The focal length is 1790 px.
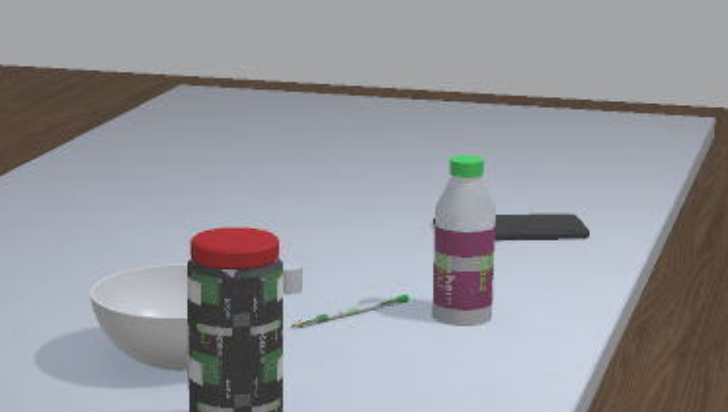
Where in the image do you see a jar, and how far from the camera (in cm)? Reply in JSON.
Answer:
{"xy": [235, 334], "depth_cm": 132.0}

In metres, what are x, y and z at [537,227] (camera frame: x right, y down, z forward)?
(0.182, 0.023, 1.913)

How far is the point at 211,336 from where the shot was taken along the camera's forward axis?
52.13 inches

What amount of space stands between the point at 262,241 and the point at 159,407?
0.591 feet

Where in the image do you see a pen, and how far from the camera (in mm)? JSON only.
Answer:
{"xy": [352, 311], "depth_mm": 1641}

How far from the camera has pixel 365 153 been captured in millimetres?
2271

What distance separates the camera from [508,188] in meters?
2.106

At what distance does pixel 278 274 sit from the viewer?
4.365 feet

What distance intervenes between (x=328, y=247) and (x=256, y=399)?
1.755 feet

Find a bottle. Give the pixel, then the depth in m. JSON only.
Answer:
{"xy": [463, 247], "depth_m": 1.603}

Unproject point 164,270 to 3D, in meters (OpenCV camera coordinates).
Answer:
(-0.176, 0.057, 1.581)

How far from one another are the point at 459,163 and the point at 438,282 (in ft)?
0.365

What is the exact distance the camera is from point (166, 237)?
6.198ft

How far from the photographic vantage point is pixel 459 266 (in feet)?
5.276

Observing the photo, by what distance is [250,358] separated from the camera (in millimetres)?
1328

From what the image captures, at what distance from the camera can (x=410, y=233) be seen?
1.916 metres
